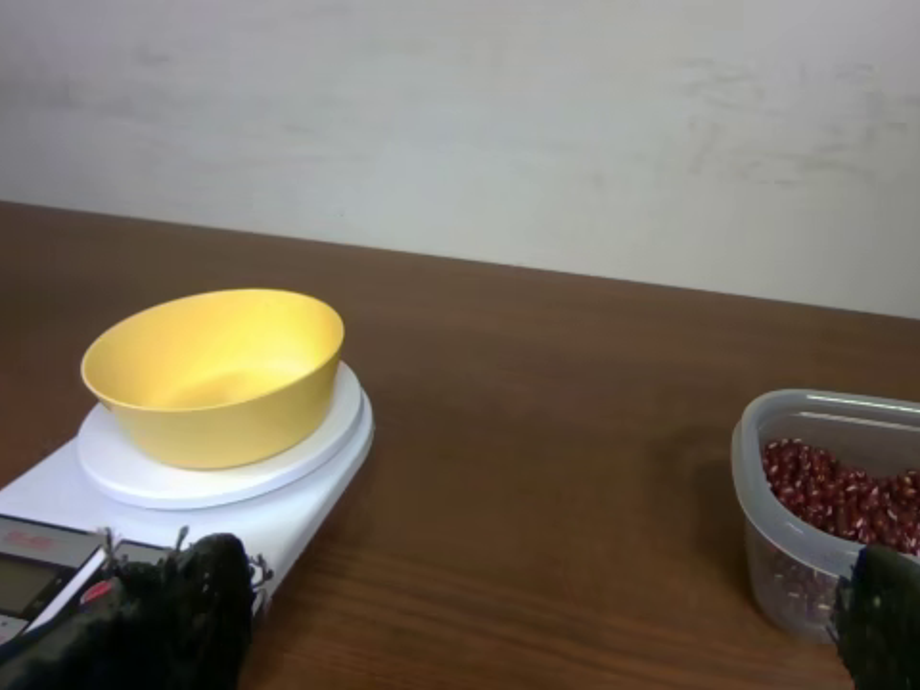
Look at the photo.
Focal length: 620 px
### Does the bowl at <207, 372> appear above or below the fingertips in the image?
Above

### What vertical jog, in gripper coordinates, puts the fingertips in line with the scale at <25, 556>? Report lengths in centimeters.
Down 12.7 cm

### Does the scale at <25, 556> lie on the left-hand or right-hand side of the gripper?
Left

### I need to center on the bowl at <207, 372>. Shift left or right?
Left

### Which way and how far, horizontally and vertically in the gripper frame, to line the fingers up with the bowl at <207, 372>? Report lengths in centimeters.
Left 20.3 cm / down 9.3 cm

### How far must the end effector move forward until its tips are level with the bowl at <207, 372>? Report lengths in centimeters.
About 24.7 cm

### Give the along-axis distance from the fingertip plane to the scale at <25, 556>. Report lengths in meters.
About 0.134 m

